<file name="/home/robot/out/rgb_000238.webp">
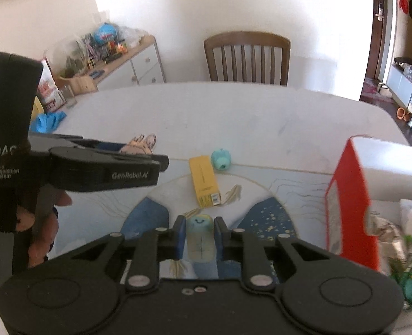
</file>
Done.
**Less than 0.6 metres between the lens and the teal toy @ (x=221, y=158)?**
yes

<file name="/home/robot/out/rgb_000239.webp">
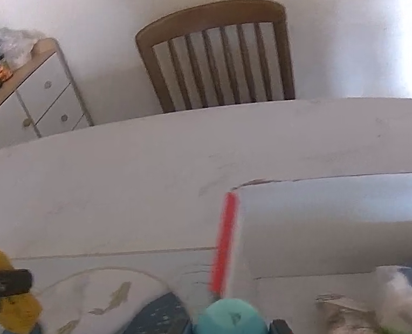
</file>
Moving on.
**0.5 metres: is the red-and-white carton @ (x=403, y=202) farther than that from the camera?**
no

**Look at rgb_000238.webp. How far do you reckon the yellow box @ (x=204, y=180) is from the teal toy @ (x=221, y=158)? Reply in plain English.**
Roughly 0.059 metres in a straight line.

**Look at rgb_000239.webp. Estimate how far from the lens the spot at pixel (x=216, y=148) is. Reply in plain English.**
It's about 0.559 metres away.

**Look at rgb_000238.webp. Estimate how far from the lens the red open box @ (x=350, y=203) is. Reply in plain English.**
It's 0.178 metres away.

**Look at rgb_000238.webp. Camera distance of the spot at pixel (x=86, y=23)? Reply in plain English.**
It's 0.876 metres away.

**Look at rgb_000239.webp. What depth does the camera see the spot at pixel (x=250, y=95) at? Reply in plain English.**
It's roughly 1.298 metres from the lens.

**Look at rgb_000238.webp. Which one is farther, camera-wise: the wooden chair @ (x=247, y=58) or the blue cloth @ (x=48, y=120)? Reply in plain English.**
The wooden chair is more distant.

